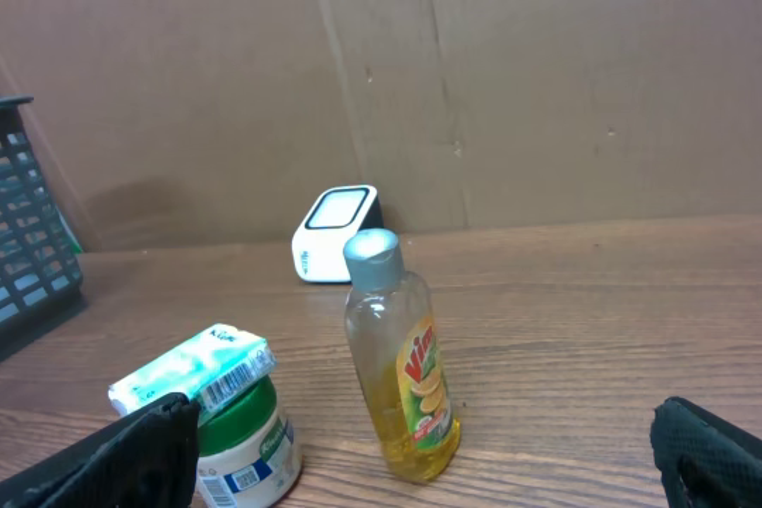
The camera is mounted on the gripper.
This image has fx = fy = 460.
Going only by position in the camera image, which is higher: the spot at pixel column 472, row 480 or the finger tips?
the finger tips

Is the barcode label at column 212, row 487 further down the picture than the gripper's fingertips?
yep

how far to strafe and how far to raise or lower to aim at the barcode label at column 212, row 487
left: 0.137 metres; down: 0.175 metres

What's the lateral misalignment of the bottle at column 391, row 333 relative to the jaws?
left: 0.026 metres

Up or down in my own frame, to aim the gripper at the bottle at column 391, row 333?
down

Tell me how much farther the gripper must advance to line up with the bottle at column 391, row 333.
about 0.140 metres

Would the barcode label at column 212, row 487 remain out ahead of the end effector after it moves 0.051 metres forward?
yep

